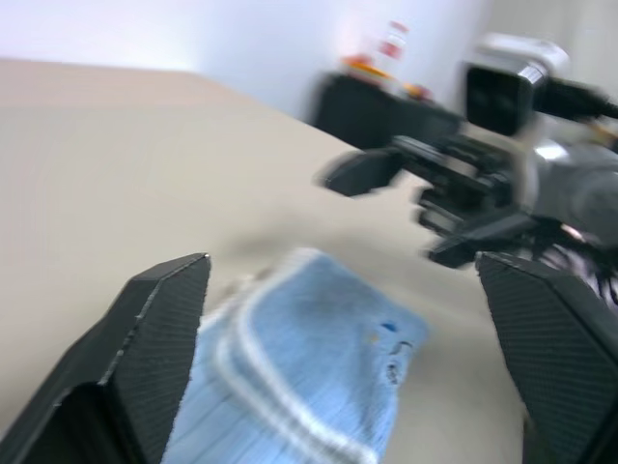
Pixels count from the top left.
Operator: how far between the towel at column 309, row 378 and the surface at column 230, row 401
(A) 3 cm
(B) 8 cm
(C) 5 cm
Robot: (C)
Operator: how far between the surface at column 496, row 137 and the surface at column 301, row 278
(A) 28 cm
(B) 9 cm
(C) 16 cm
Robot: (C)
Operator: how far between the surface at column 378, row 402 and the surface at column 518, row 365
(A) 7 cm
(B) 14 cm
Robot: (B)
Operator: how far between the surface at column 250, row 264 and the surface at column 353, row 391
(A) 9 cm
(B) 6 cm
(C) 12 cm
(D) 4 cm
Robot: (C)
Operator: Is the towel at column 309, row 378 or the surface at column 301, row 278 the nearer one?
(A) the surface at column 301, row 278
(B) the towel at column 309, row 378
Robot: (B)
